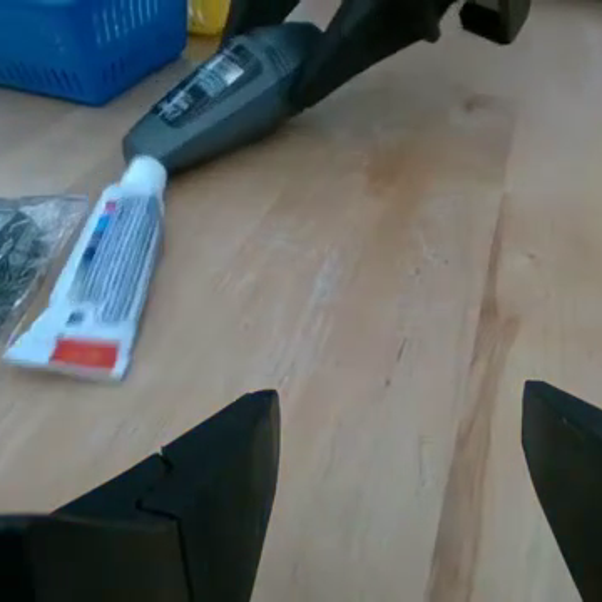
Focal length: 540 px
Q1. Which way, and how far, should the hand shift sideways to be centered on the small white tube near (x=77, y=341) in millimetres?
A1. left by 102 millimetres

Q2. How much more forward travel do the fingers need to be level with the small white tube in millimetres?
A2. about 71 millimetres

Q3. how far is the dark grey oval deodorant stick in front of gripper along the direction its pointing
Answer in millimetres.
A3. about 166 millimetres

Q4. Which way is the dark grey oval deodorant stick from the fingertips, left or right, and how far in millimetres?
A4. left by 66 millimetres

